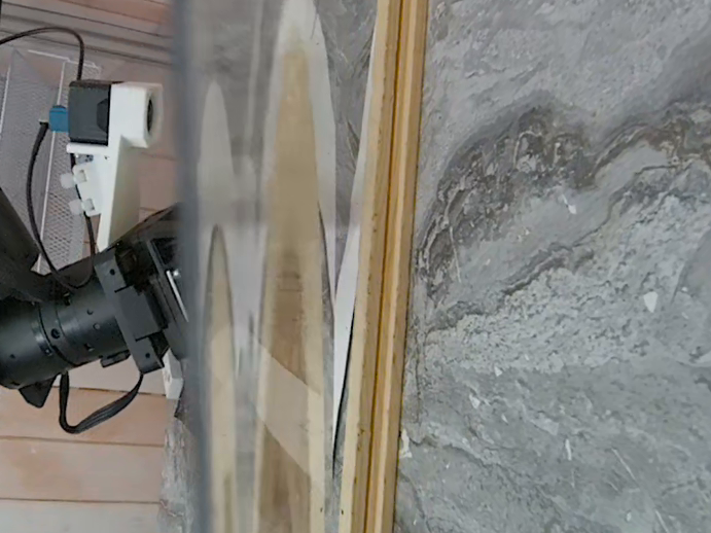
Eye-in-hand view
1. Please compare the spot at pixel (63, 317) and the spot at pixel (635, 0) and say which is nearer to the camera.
The spot at pixel (635, 0).
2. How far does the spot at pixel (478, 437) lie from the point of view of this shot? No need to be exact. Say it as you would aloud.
Three hundred eight millimetres.
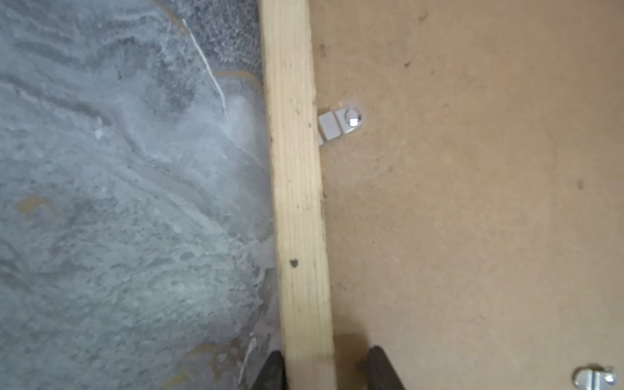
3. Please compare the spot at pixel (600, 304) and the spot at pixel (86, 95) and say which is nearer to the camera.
The spot at pixel (86, 95).
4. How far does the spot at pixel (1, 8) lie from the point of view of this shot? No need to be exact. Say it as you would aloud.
Ninety-three millimetres.
